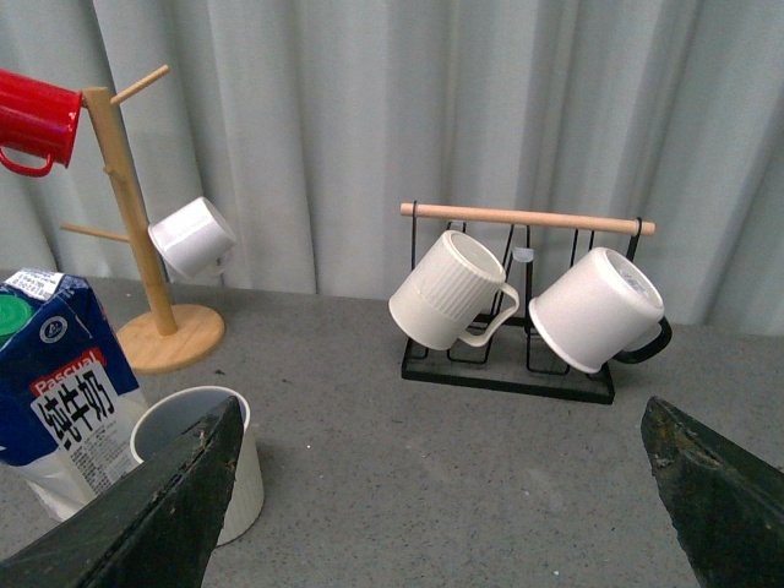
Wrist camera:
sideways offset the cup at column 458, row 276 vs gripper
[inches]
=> 2.0 inches right.
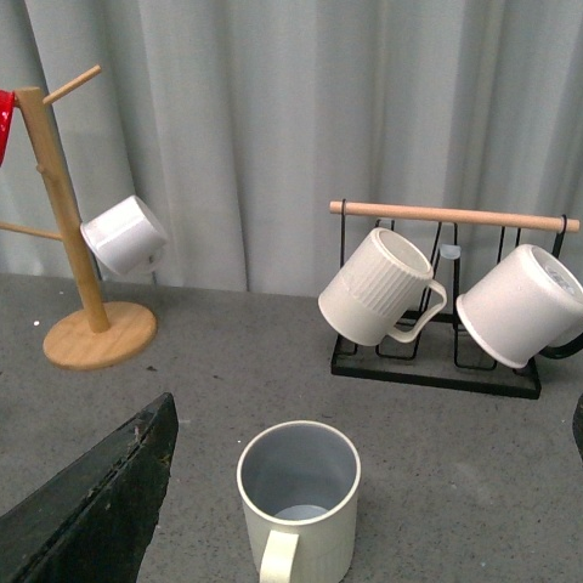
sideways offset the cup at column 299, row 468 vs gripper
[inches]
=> 1.2 inches left.
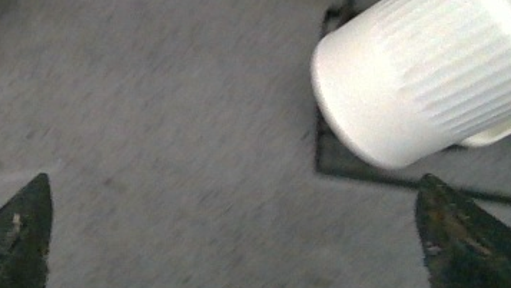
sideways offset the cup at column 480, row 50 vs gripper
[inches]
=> 4.4 inches right.
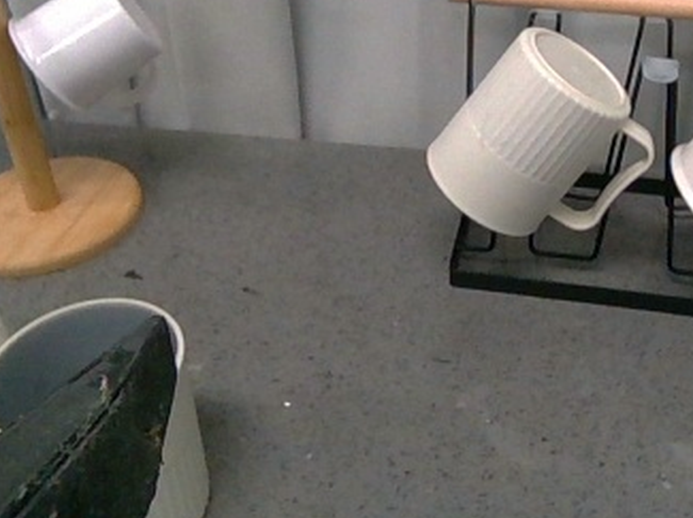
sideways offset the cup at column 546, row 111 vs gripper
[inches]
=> 1.9 inches right.
